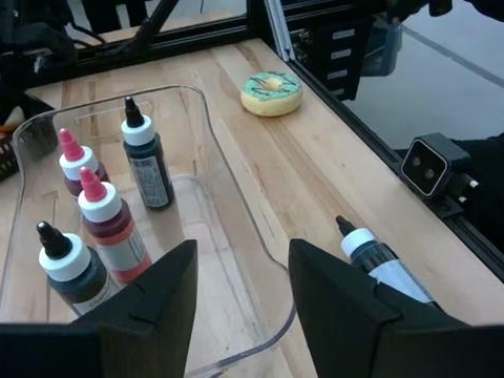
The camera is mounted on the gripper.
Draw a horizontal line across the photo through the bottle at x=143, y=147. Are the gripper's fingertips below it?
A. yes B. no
A
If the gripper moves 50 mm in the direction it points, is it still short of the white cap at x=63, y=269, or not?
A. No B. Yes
B
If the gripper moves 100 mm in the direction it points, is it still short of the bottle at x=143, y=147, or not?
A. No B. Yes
B
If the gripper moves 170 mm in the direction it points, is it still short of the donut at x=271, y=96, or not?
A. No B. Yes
B
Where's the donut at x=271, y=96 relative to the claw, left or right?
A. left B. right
B
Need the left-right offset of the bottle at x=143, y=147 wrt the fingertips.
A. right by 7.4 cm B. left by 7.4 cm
B
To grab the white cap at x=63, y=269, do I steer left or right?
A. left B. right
A
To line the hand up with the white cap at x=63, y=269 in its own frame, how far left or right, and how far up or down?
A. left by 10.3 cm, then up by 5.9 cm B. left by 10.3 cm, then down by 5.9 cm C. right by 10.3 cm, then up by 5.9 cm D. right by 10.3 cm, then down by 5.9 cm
B
